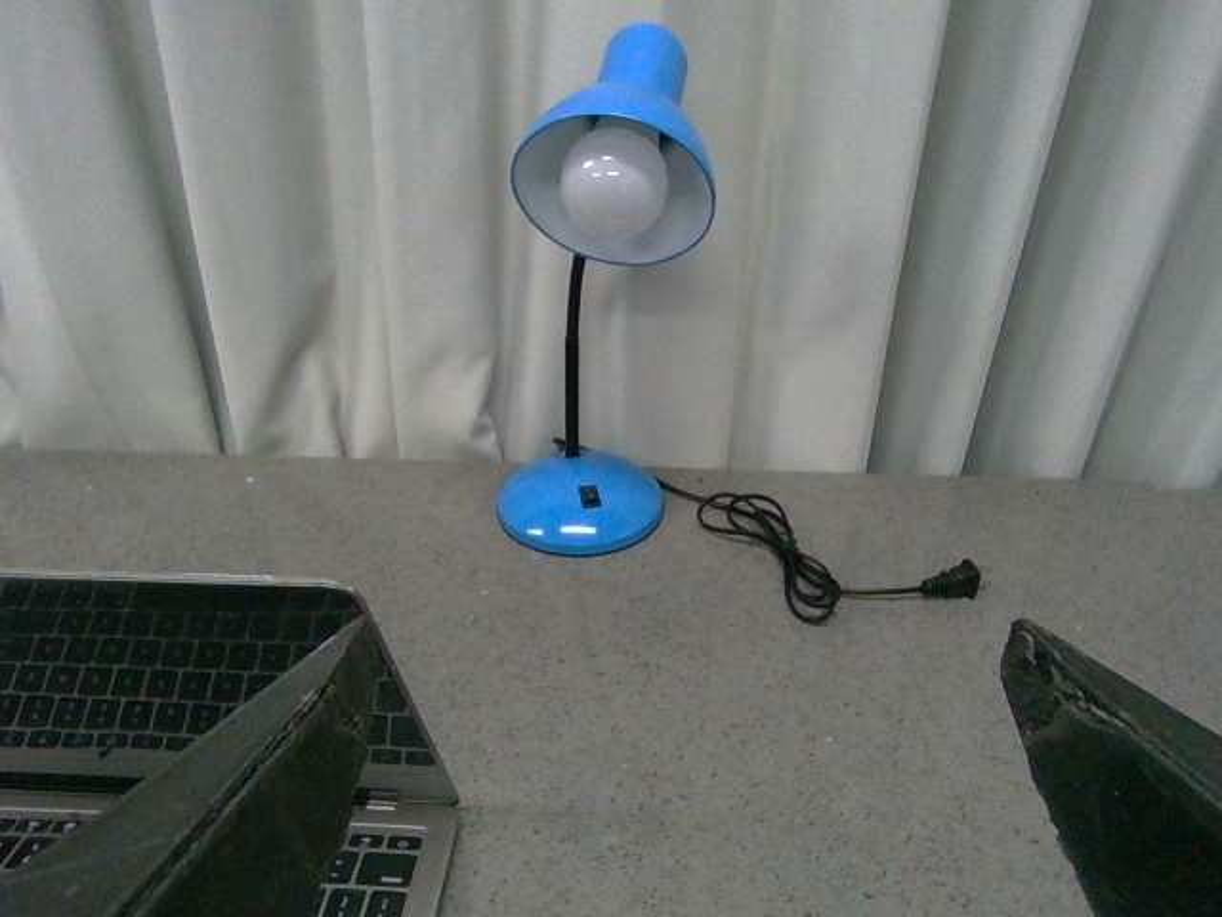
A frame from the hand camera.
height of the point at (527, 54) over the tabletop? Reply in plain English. Relative to the tabletop, the height of the point at (527, 54) is 13.4 inches.
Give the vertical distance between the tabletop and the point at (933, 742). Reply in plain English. The point at (933, 742) is 0.0 inches above the tabletop.
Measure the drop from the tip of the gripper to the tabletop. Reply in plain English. The tool tip's height over the tabletop is 11.3 inches.
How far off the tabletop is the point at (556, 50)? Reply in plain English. The point at (556, 50) is 13.6 inches above the tabletop.
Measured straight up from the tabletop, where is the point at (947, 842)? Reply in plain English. Relative to the tabletop, the height of the point at (947, 842) is 0.0 inches.
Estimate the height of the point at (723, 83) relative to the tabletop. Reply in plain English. Measured up from the tabletop, the point at (723, 83) is at 12.7 inches.
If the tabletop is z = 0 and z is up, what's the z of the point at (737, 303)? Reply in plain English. Relative to the tabletop, the height of the point at (737, 303) is 6.1 inches.
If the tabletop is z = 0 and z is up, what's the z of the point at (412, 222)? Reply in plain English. The point at (412, 222) is 8.8 inches above the tabletop.
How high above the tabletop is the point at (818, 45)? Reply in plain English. The point at (818, 45) is 13.7 inches above the tabletop.
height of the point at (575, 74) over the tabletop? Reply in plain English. The point at (575, 74) is 12.9 inches above the tabletop.
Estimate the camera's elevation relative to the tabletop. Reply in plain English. The camera is 14.0 inches above the tabletop.
